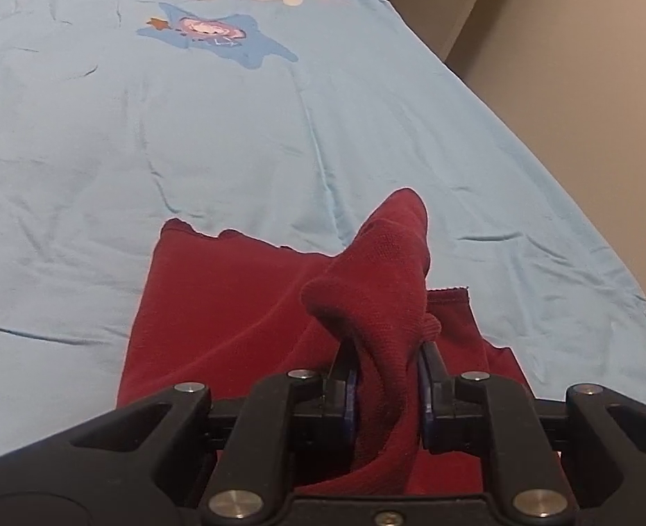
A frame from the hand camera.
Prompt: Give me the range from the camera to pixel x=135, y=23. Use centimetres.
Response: 70.9 centimetres

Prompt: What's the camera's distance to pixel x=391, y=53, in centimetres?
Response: 97.8 centimetres

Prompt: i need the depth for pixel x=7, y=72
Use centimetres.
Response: 45.9 centimetres

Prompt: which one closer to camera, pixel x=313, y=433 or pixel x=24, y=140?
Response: pixel x=313, y=433

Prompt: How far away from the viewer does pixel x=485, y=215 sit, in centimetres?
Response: 60.2 centimetres

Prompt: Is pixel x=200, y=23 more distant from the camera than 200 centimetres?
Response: no

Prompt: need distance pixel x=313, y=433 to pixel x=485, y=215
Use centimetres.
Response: 54.6 centimetres

